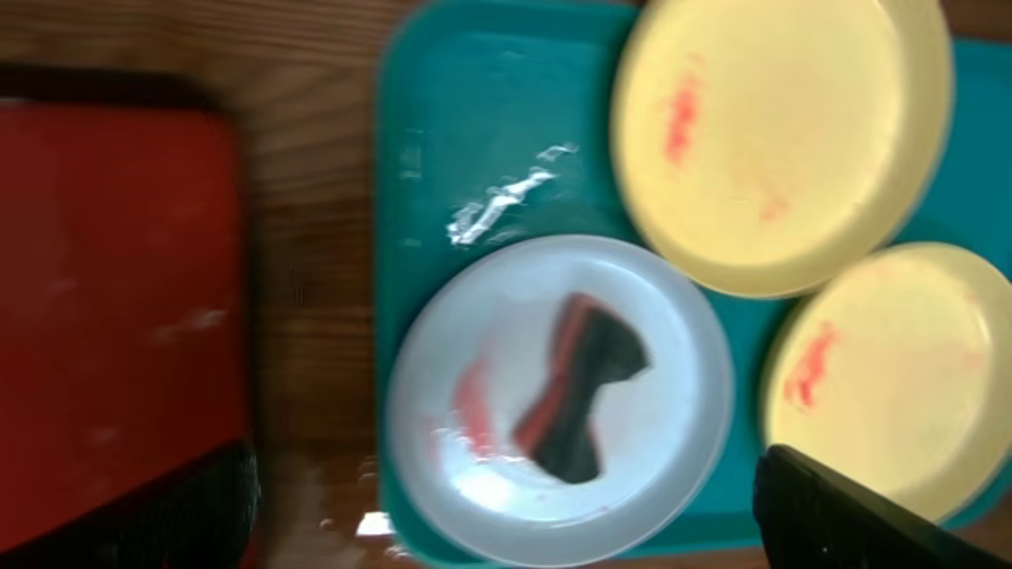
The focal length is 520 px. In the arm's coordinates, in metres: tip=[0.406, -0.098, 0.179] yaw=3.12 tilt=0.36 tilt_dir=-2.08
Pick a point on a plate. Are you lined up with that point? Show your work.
Plate: pixel (563, 297)
Spot straight below the gripper: (447, 303)
Gap right in the picture ~ 0.063 m
Gap up in the picture ~ 0.001 m
Picture right, in the arm's axes = (cos(yaw), sin(yaw)) = (cos(3.12), sin(3.12)) = (-1.000, 0.022)
Picture up, in the arm's axes = (-sin(yaw), cos(yaw)) = (-0.022, -1.000)
Move = gap right * picture right + gap up * picture up = 0.063 * (-1.000, 0.022) + 0.001 * (-0.022, -1.000) = (-0.063, 0.000) m
Target = tip + move = (0.406, -0.098) + (-0.063, 0.000) = (0.343, -0.098) m
Distance to move = sqrt((-0.063)**2 + 0.000**2) = 0.063 m
Lined up (within 0.02 m)? 0.063 >= 0.02, so no
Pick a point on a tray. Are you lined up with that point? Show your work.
Tray: pixel (494, 95)
Spot straight below the gripper: (447, 303)
Gap right in the picture ~ 0.024 m
Gap up in the picture ~ 0.105 m
Picture right, in the arm's axes = (cos(yaw), sin(yaw)) = (cos(3.12), sin(3.12)) = (-1.000, 0.022)
Picture up, in the arm's axes = (-sin(yaw), cos(yaw)) = (-0.022, -1.000)
Move = gap right * picture right + gap up * picture up = 0.024 * (-1.000, 0.022) + 0.105 * (-0.022, -1.000) = (-0.026, -0.104) m
Target = tip + move = (0.406, -0.098) + (-0.026, -0.104) = (0.380, -0.202) m
Distance to move = sqrt((-0.026)**2 + (-0.104)**2) = 0.107 m
Lined up (within 0.02 m)? 0.107 >= 0.02, so no
